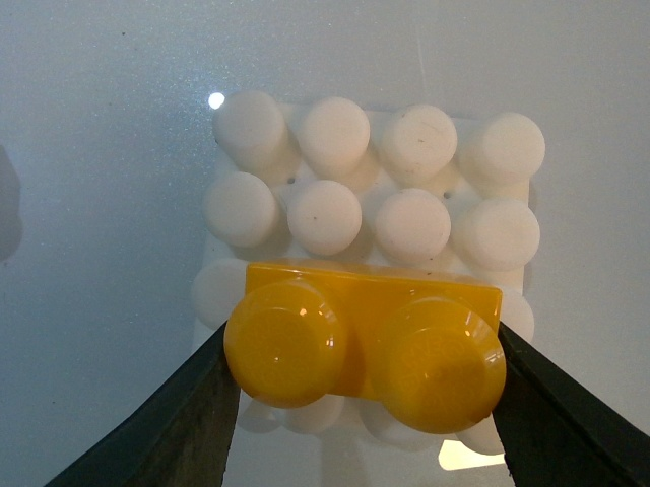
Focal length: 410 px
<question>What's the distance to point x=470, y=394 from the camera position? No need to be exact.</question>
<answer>7 centimeters.</answer>
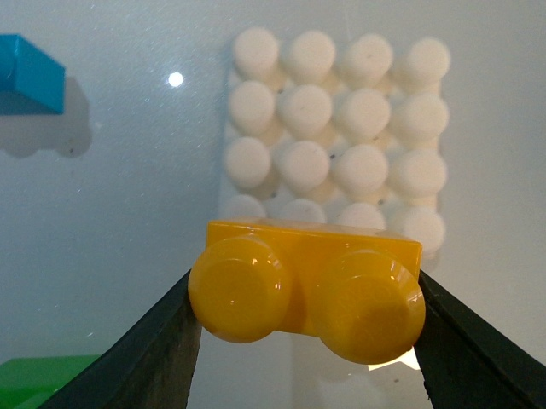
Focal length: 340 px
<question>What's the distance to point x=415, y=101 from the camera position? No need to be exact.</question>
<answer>18 centimeters.</answer>
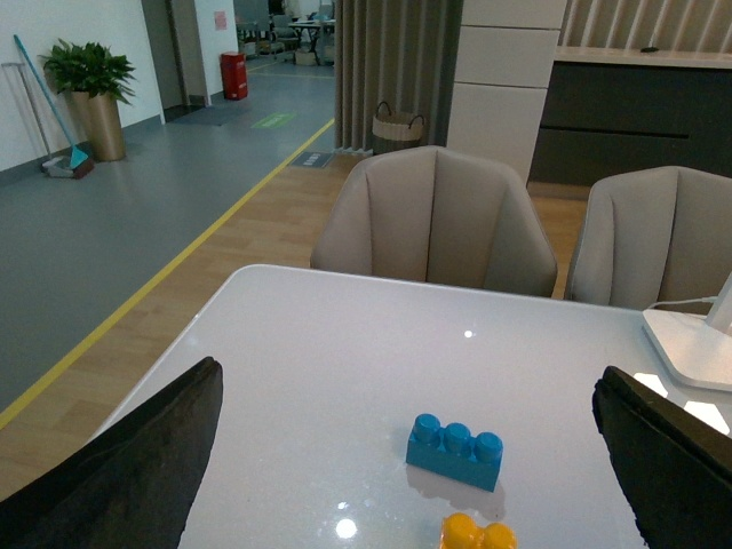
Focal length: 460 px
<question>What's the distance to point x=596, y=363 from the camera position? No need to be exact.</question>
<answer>65 centimeters.</answer>
